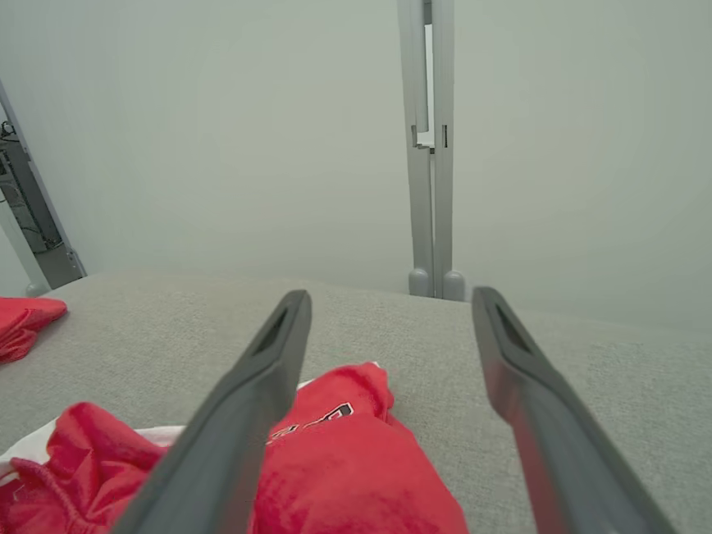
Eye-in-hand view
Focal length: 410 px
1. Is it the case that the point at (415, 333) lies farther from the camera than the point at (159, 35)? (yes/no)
No
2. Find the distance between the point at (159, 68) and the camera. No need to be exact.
Approximately 79 centimeters
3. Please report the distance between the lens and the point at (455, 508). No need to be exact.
Approximately 18 centimeters
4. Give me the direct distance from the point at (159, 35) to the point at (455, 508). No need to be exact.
Approximately 89 centimeters
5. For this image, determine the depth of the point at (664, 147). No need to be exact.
Approximately 52 centimeters
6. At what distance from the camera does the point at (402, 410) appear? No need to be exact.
Approximately 28 centimeters
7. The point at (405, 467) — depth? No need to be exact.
Approximately 18 centimeters
